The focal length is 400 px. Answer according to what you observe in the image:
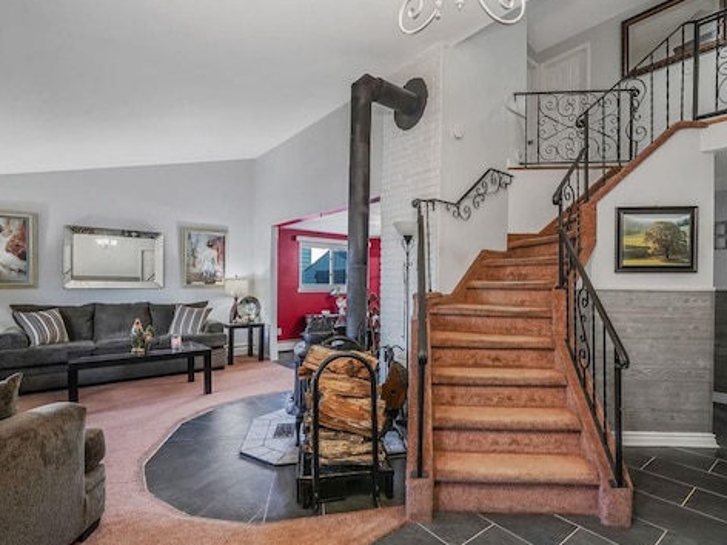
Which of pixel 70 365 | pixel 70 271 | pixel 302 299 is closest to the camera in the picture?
pixel 70 365

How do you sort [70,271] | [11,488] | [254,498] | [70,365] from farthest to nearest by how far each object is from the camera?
[70,271], [70,365], [254,498], [11,488]

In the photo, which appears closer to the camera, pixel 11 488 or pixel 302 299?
pixel 11 488

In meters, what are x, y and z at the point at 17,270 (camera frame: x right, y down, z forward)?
(-4.45, -0.01, 5.75)

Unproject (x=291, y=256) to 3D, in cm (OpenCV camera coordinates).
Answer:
(-134, -29, 808)

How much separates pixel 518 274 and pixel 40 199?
6.25 meters

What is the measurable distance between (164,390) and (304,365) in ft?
9.83

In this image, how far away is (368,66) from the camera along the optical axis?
4.29m

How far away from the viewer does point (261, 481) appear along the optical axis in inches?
104

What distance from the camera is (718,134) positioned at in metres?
2.82

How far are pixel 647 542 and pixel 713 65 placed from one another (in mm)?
4980

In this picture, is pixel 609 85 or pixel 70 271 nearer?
pixel 609 85

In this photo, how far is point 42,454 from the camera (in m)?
1.80

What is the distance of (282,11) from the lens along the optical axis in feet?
10.3

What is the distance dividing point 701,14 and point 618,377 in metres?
4.95

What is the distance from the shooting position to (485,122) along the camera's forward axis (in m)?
4.12

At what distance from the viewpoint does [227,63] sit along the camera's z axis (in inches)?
149

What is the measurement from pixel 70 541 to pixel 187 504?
55 centimetres

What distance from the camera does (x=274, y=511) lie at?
2.26 meters

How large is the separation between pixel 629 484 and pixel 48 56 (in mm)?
4506

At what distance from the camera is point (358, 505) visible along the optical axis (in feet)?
7.46

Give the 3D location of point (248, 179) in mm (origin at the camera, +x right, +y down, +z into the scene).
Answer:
(-1980, -1635, 7489)

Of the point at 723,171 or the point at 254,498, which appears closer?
the point at 254,498
